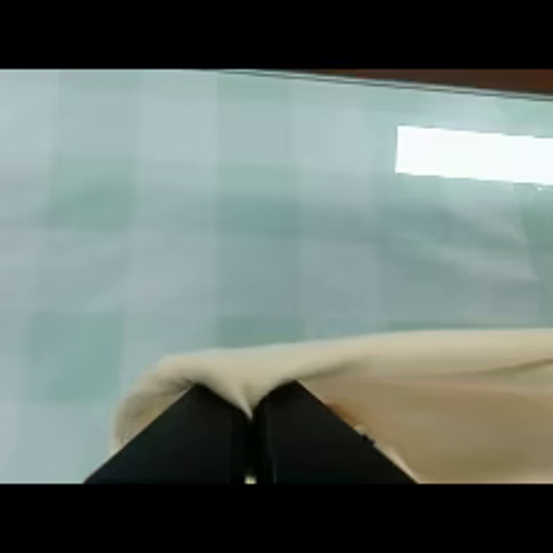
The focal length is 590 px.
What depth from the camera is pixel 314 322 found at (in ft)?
0.866

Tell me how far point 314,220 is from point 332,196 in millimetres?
17

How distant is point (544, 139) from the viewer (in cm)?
31.7

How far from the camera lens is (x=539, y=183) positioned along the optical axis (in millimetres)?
306

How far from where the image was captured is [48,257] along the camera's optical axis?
259mm

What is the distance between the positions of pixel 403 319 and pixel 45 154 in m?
0.182

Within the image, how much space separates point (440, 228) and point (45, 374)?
0.635 ft

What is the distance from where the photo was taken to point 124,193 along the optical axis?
0.902ft

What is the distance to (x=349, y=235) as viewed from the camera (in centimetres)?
28.2

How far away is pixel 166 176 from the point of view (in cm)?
28.1

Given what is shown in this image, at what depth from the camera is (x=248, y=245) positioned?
0.273 m

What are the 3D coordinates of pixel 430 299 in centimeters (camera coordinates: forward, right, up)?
(27.5, 8.0, -0.6)

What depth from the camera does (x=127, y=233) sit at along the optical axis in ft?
0.879

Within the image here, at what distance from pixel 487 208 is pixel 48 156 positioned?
0.707 feet

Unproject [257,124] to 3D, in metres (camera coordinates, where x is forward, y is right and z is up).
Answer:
(0.298, 0.000, 0.081)

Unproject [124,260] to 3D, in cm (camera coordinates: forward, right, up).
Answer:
(26.3, -5.9, 1.1)

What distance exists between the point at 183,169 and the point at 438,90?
5.70 inches

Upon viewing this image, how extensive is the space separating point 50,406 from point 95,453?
26 mm
